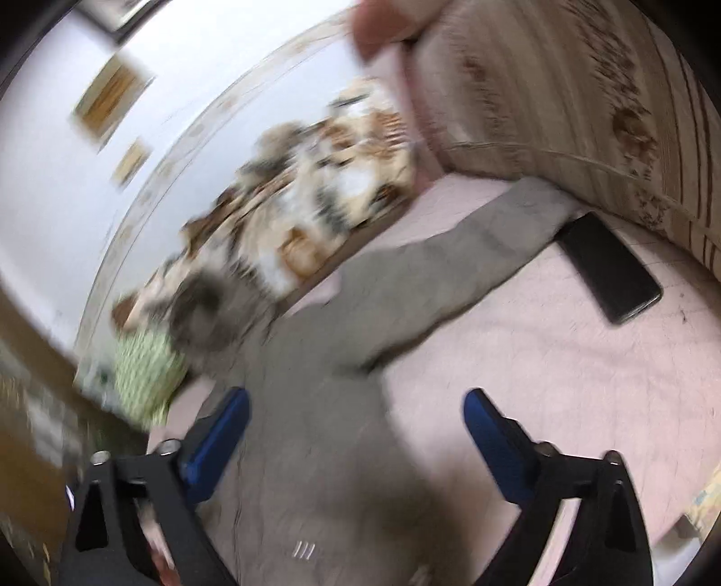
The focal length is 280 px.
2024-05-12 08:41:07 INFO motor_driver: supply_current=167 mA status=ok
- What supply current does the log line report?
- 167 mA
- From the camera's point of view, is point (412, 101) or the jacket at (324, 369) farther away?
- Point (412, 101)
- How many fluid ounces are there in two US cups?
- Two US cups are 16 US fluid ounces.
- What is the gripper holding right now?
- Nothing, it's open
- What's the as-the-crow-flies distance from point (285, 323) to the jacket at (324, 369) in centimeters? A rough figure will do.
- 20 cm
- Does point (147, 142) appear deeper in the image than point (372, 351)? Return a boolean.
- True
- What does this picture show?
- A grey long-sleeved garment is spread out on a pink padded surface near a black phone, with a patterned blanket and a striped cushioned surface behind it and two gripper fingers in front.
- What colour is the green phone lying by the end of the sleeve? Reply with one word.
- Black
